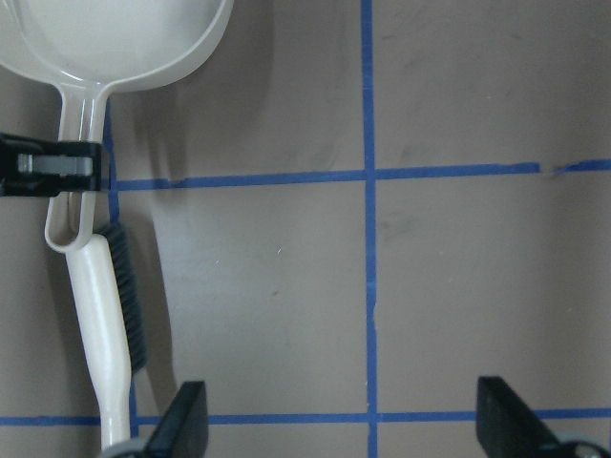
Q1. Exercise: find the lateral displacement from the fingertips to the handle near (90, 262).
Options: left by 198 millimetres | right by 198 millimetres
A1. left by 198 millimetres

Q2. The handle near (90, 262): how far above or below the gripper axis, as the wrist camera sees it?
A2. up by 8 millimetres

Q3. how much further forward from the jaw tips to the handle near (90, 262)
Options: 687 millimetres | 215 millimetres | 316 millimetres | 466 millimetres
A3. 215 millimetres

